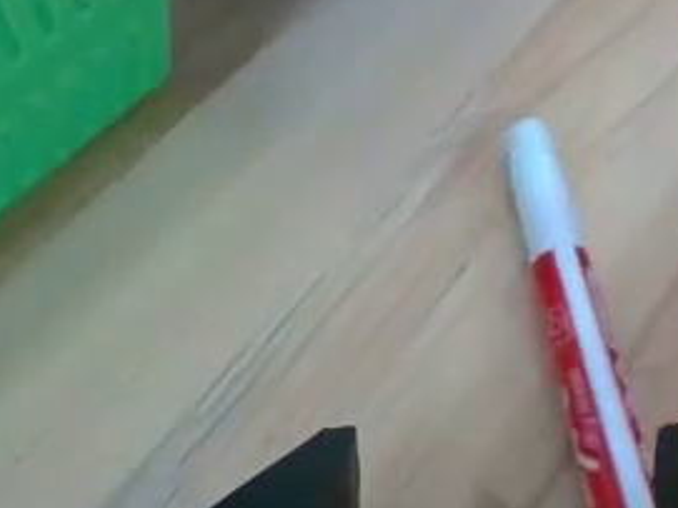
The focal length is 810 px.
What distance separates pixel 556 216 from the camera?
13.9 cm

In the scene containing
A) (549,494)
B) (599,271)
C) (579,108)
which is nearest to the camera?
(549,494)

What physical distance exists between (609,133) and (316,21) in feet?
0.222

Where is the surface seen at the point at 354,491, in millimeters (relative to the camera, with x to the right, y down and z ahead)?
(2, 29, 97)

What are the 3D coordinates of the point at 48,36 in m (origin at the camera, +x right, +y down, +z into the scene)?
(-0.045, -0.034, 0.138)

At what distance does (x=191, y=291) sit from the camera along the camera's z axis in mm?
146

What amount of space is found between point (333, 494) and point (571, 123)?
0.102 m

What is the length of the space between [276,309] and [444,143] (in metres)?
0.048

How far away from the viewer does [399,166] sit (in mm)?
158

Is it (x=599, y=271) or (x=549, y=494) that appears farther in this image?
(x=599, y=271)

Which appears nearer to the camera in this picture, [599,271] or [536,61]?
[599,271]

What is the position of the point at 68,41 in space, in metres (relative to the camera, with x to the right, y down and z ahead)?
(-0.044, -0.034, 0.142)

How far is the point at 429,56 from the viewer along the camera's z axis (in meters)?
0.174

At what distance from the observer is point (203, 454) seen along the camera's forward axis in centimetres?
12.9

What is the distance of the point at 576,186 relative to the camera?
0.152 metres

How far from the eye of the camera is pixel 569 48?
0.566 ft

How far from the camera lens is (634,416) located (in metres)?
0.118

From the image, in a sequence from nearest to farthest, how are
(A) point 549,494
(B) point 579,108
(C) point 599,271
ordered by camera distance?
(A) point 549,494 → (C) point 599,271 → (B) point 579,108

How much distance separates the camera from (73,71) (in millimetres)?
148

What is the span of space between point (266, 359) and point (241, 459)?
0.70 inches

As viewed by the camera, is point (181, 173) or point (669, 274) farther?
point (181, 173)

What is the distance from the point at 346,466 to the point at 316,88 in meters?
0.098

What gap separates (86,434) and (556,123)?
10.4cm
